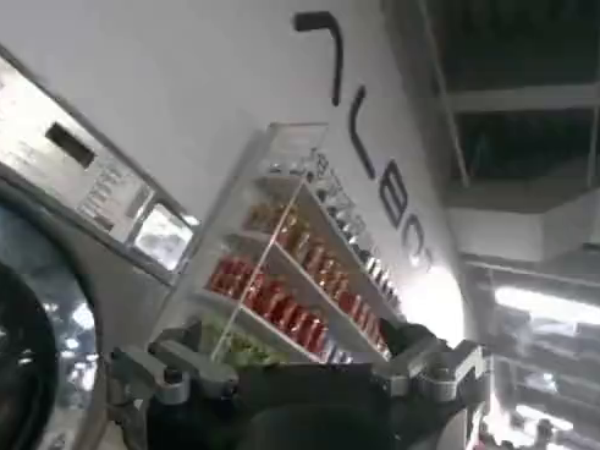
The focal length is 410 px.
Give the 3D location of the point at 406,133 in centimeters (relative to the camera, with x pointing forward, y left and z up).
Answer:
(365.4, -93.4, 80.2)

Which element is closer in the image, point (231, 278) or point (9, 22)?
point (9, 22)

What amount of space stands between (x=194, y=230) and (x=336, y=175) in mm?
2107

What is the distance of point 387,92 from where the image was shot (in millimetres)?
3256

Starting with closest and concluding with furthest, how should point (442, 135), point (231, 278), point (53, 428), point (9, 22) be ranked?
point (53, 428), point (9, 22), point (231, 278), point (442, 135)

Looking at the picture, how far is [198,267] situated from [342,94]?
1559 mm

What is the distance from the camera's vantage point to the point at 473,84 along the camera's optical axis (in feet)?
12.17

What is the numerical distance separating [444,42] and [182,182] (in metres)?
3.17

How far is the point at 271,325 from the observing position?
2.04 meters

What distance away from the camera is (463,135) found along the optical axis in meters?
4.52

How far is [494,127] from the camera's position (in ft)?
15.13

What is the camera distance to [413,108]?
369.6 cm

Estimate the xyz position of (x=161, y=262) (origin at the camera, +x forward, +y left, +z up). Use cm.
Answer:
(73.2, 25.6, -6.9)

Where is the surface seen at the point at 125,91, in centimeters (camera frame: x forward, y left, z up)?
(148.1, 65.5, 50.0)

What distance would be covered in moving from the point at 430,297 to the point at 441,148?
1.75 metres

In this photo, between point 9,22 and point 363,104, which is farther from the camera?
point 363,104

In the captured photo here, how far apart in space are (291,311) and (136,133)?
117.9cm

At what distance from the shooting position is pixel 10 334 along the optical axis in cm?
54.3

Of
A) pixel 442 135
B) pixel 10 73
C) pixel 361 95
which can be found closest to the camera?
pixel 10 73

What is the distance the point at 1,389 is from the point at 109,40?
1.26 m

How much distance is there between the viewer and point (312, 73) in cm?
243.3

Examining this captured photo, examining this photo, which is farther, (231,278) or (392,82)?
(392,82)

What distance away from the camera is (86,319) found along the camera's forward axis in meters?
0.61
